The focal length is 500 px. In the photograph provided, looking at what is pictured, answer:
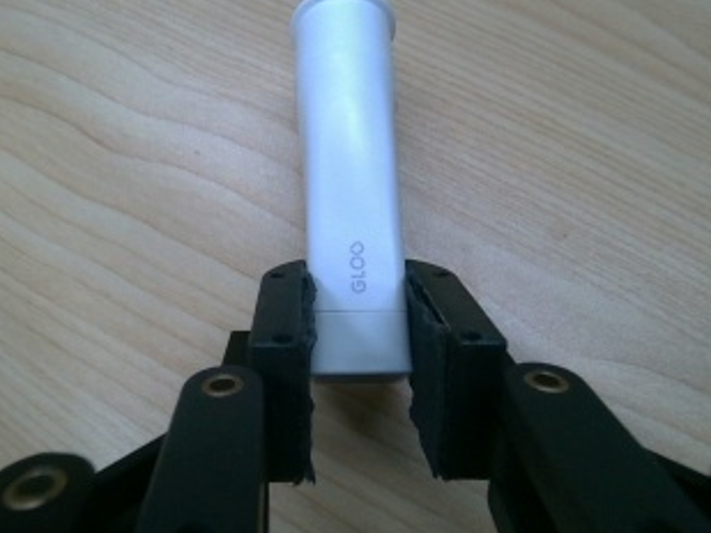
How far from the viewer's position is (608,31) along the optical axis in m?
0.163

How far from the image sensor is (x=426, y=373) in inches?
3.19

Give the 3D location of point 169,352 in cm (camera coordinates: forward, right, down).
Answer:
(11.7, -4.5, 2.1)

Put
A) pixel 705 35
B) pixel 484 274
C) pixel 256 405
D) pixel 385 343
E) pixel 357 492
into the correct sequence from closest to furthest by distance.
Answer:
1. pixel 256 405
2. pixel 385 343
3. pixel 357 492
4. pixel 484 274
5. pixel 705 35

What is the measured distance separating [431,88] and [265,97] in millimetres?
49

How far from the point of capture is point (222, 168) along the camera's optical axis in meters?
0.135

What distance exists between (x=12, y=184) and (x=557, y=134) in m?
0.153

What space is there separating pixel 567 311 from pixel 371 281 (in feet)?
0.209

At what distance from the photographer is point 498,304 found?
12.8cm

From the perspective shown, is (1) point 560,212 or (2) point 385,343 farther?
(1) point 560,212

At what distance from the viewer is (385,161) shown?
9.5 cm

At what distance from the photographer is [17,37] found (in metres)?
0.146

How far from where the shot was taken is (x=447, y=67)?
0.153 m

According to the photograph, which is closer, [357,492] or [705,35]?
[357,492]

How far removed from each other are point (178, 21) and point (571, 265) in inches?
5.37

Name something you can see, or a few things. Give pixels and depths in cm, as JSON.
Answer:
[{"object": "white glue stick", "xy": [350, 164], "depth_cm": 9.3}]

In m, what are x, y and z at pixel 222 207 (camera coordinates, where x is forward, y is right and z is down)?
(0.131, -0.036, -0.016)

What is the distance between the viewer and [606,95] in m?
0.154
